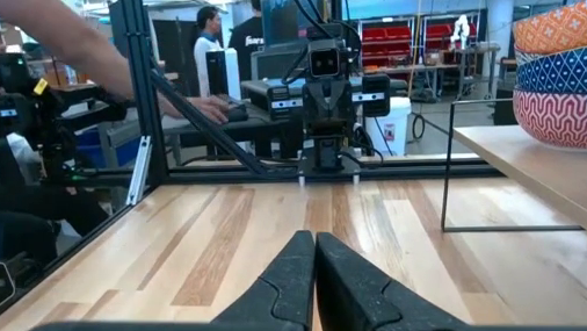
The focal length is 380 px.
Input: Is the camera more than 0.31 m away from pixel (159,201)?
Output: Yep.
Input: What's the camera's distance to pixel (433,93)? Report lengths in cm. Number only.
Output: 422.9
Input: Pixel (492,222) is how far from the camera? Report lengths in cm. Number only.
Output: 55.5
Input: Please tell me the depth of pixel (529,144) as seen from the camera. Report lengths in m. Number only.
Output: 0.394
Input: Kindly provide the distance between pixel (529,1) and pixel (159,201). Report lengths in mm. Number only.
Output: 4750
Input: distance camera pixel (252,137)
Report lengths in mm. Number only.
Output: 1195
